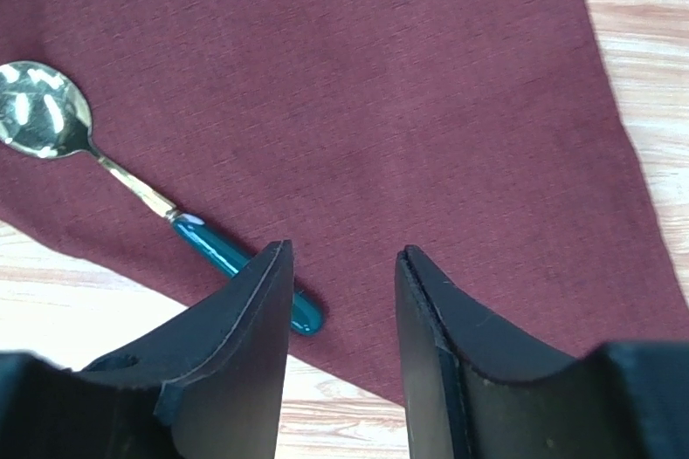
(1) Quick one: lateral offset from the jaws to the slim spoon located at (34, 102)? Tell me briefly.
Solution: Maybe 5.6 inches left.
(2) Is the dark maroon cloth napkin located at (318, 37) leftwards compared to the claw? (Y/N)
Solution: Y
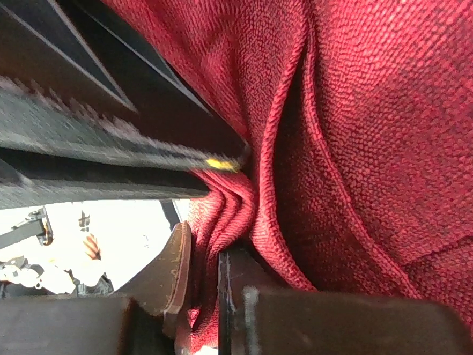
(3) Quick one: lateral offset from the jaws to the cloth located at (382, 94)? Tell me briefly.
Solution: Maybe 1.5 inches right.
